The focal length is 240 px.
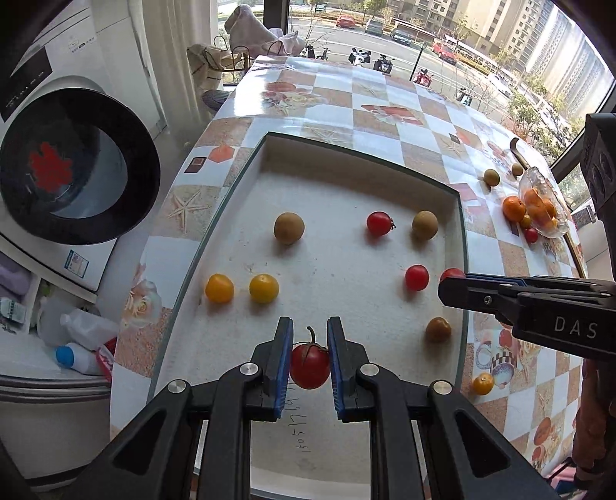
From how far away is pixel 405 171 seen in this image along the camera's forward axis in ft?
0.69

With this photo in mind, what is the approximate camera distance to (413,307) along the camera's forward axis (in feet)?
0.61

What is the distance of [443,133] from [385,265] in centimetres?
28.9

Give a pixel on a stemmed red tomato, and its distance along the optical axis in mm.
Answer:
[310,365], 108 mm

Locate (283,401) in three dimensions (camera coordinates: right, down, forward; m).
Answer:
(-0.010, 0.049, 0.074)

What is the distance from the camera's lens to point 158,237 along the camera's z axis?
0.633 feet

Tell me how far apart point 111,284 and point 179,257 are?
800 millimetres

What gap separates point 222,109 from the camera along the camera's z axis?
10.91 inches

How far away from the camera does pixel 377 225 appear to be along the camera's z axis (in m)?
0.20

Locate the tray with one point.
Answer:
[246, 177]

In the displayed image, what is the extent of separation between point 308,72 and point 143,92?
994 millimetres

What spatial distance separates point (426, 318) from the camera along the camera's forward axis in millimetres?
184

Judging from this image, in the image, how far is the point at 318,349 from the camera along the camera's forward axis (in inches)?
4.44

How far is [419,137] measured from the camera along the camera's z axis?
0.29 m

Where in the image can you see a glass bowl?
(546, 207)

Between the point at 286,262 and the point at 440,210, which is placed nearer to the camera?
the point at 286,262

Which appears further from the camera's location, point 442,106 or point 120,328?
point 442,106

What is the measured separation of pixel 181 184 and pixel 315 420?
0.841 ft

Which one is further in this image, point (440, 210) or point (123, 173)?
point (123, 173)

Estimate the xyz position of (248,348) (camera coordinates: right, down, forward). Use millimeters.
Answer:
(-46, 63, 162)
